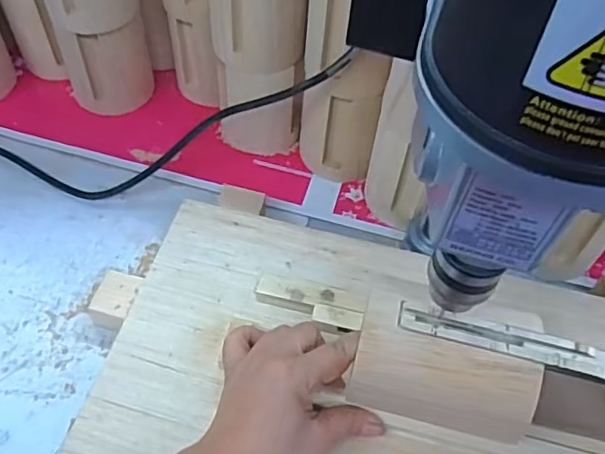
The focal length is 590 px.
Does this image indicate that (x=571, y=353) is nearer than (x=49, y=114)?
Yes

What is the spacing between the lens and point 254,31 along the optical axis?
0.460 m

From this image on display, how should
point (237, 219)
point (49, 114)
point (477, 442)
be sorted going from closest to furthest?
point (477, 442) < point (237, 219) < point (49, 114)

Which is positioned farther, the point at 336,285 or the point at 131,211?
the point at 131,211

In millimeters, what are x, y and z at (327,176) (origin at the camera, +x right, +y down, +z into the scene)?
(23, -47, 549)

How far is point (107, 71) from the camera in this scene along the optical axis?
55.5 centimetres

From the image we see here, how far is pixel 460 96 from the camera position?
17.5 centimetres

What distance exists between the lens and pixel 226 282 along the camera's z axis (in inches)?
17.46

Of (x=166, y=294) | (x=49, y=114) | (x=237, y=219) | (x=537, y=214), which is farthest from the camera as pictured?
(x=49, y=114)

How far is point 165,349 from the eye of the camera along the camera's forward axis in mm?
411

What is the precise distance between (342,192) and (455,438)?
0.800 feet

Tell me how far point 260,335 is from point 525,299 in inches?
7.28

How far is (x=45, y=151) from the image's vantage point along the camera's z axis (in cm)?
55.5

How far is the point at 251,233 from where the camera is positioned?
47.1 centimetres

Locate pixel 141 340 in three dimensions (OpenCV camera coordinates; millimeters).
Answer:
(-112, 79, 413)

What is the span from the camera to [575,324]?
421 mm

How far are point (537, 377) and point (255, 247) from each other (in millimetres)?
224

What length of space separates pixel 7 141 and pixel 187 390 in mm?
327

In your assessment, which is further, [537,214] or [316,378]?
[316,378]

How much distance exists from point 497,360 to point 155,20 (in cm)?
45.4

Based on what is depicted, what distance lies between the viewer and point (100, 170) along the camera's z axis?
542mm

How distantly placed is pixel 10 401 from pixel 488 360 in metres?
0.320

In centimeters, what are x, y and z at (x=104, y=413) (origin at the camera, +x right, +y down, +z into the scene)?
(-12.8, 12.0, 38.2)
